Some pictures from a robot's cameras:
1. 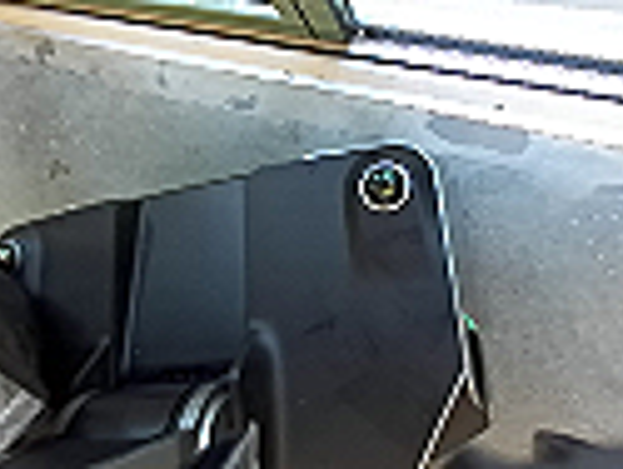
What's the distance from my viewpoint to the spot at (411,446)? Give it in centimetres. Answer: In this image, the depth of the spot at (411,446) is roughly 43.9 centimeters.
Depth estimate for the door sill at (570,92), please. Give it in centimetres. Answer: The door sill at (570,92) has a depth from the camera of 66.0 centimeters.
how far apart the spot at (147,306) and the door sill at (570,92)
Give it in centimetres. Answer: Going straight from the spot at (147,306) to the door sill at (570,92) covers 68.3 centimeters.
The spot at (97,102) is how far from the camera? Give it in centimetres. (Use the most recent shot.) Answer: The spot at (97,102) is at a depth of 103.8 centimeters.
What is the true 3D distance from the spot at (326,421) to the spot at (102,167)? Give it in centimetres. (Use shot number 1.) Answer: The vector from the spot at (326,421) to the spot at (102,167) has a length of 79.5 centimeters.
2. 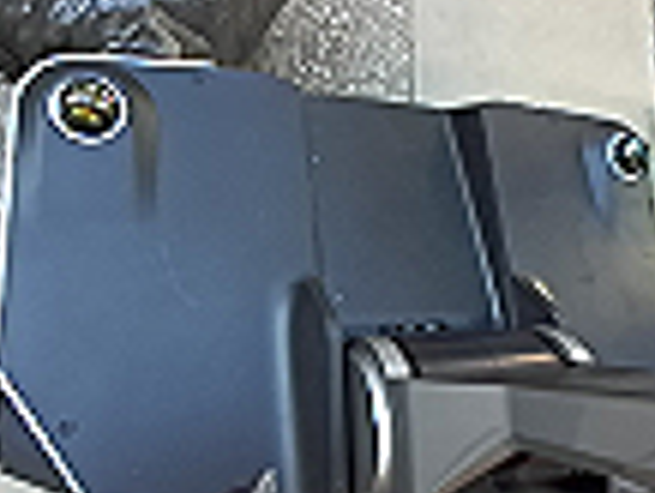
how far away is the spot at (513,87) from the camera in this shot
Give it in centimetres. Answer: From the lens, the spot at (513,87) is about 91.4 centimeters away.
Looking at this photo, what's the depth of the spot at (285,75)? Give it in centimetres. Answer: Measured from the camera, the spot at (285,75) is 78.6 centimeters away.
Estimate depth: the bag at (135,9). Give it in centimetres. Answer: The range from the camera to the bag at (135,9) is 46.7 centimeters.
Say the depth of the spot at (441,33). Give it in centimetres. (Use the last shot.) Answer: Looking through the camera, the spot at (441,33) is about 88.3 centimeters away.
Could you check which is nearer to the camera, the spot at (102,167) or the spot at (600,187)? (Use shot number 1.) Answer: Between the spot at (102,167) and the spot at (600,187), the one more in the foreground is the spot at (600,187).
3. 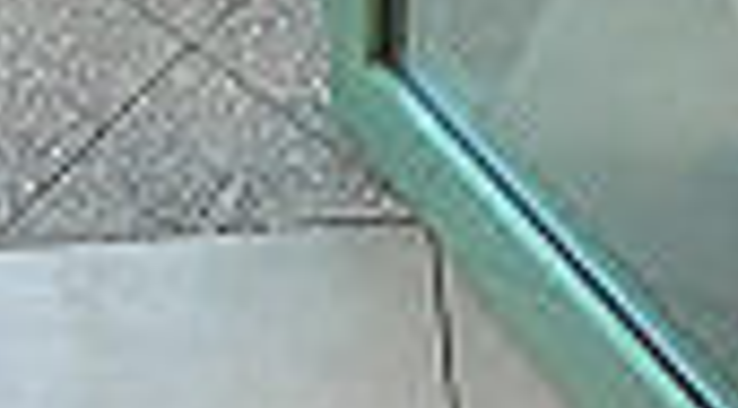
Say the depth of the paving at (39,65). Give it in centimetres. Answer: The depth of the paving at (39,65) is 136.1 centimeters.
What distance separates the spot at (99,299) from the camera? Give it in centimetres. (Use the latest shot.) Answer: The camera sees the spot at (99,299) at a depth of 118.7 centimeters.
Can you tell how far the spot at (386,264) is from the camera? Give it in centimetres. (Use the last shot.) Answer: From the lens, the spot at (386,264) is about 120.3 centimeters away.
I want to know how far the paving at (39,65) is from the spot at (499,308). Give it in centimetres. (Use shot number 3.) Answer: Taking depth into account, the paving at (39,65) and the spot at (499,308) are 89.9 centimeters apart.
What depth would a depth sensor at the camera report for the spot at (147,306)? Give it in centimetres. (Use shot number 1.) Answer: The spot at (147,306) appears at a camera distance of 59.8 centimeters.
